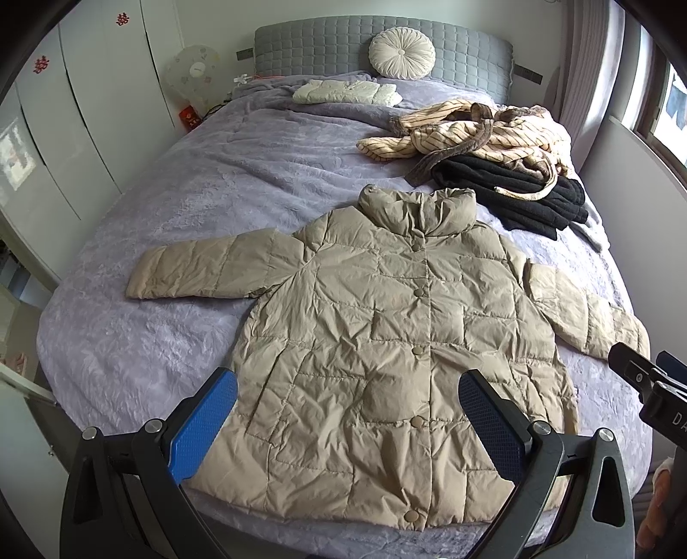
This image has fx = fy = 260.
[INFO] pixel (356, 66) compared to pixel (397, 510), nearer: pixel (397, 510)
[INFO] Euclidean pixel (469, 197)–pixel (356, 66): 139.2 centimeters
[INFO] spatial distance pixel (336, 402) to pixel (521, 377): 27.5 centimeters
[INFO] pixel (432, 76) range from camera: 111.4 centimeters
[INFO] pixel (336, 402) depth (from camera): 31.5 centimeters
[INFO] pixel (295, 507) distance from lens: 21.9 centimeters
